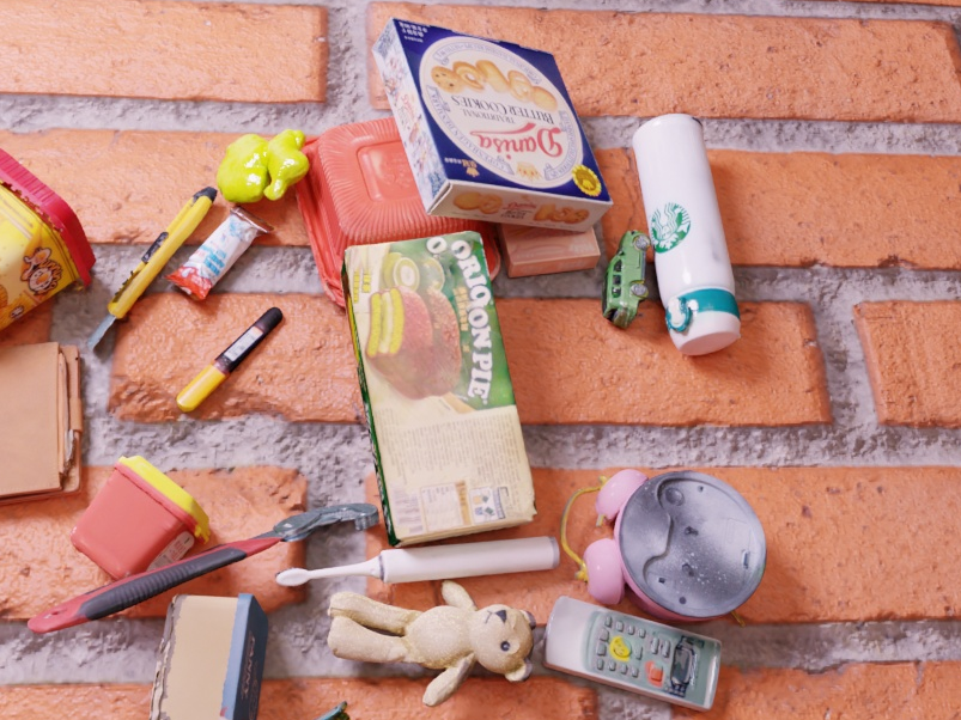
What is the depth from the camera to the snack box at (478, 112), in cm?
95.6
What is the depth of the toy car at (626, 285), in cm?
97.7
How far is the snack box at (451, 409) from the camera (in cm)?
87.8
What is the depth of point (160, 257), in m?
0.938
